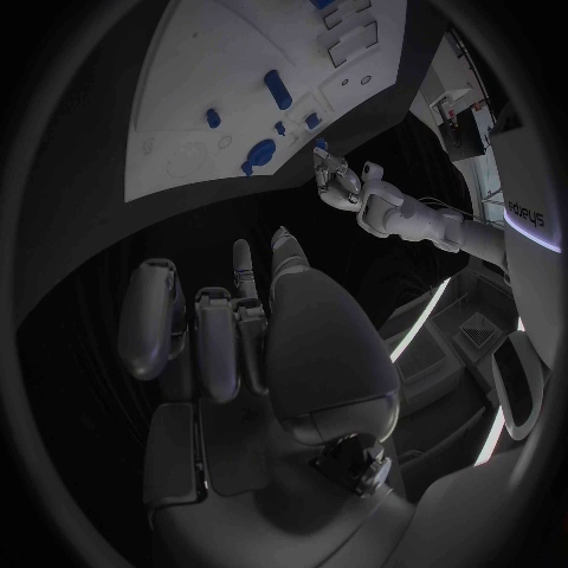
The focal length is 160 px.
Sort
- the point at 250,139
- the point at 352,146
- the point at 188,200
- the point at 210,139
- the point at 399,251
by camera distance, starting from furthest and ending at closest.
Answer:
the point at 399,251 > the point at 352,146 > the point at 188,200 > the point at 250,139 > the point at 210,139

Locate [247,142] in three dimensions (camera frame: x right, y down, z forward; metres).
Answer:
(-0.058, -0.202, 0.237)

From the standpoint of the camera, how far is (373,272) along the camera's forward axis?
42.06 inches

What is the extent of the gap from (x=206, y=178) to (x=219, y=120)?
156mm

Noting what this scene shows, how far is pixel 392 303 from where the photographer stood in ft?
3.485

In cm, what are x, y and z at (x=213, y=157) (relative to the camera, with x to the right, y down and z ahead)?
(-11.2, -16.8, 22.0)

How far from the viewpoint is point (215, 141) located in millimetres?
188

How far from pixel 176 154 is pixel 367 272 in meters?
1.202

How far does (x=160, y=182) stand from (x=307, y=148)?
0.386 m

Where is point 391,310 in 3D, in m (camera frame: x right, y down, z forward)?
(0.872, 0.171, 1.067)

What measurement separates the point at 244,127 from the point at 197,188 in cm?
14.4

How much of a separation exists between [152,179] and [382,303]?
1.352 m

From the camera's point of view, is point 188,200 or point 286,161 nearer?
point 188,200

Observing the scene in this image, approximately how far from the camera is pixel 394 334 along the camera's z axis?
1.735m

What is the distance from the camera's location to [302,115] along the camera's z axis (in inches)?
8.74

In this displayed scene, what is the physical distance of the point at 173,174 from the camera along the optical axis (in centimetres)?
18.8

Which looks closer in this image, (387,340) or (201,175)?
(201,175)

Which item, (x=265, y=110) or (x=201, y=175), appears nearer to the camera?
(x=265, y=110)

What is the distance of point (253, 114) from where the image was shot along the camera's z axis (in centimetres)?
16.8

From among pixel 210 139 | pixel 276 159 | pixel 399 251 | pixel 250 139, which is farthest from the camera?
pixel 399 251

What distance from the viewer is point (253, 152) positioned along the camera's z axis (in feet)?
0.863

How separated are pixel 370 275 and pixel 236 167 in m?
1.103

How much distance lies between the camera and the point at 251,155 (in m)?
0.268
